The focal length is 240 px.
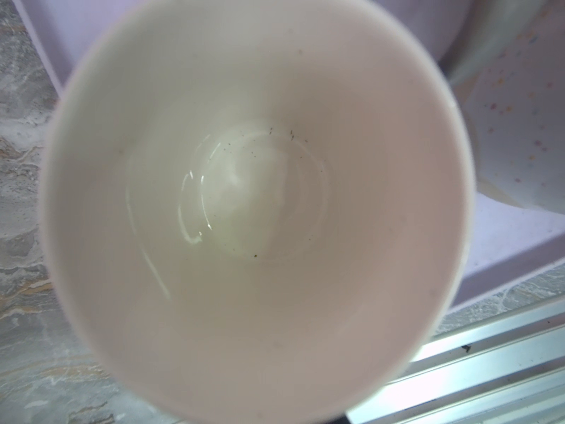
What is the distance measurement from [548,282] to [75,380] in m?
0.304

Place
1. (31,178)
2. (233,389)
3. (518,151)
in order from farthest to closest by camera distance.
(31,178)
(518,151)
(233,389)

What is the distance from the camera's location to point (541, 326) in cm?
16.3

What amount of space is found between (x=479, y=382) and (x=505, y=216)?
108 millimetres

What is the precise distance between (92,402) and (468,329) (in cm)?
24.2

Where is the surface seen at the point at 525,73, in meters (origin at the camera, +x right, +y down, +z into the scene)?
(0.083, -0.044, 0.081)

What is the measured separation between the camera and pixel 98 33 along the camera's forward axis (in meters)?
0.115

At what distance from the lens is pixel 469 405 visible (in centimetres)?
16.5

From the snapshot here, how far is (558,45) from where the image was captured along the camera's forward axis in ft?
0.236

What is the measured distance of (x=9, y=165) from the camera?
124mm

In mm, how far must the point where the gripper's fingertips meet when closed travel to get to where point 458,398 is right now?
158

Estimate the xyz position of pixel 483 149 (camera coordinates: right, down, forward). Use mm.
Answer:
(87, -25, 103)

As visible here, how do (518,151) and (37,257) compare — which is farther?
(37,257)

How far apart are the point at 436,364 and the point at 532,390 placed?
0.071 meters

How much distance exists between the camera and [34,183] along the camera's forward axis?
4.98 inches

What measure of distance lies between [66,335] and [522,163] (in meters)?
0.239

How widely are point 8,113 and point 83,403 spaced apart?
6.32 inches

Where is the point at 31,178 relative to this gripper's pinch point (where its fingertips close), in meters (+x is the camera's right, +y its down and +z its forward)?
(-0.133, -0.066, 0.031)

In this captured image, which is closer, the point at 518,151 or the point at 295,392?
the point at 295,392

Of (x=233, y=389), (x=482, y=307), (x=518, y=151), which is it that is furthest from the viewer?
(x=482, y=307)

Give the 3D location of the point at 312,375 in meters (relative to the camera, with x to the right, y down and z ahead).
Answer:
(0.008, 0.042, 0.067)

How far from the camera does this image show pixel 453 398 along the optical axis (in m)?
0.165

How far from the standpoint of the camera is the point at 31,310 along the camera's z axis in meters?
0.136

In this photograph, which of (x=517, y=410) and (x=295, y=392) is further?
(x=517, y=410)

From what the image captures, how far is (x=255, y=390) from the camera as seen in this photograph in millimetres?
65

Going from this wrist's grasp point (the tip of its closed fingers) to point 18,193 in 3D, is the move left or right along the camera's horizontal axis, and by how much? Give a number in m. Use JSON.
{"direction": "left", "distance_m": 0.141}

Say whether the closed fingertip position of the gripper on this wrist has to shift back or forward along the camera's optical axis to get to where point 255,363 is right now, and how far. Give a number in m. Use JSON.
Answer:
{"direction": "back", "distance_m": 0.021}
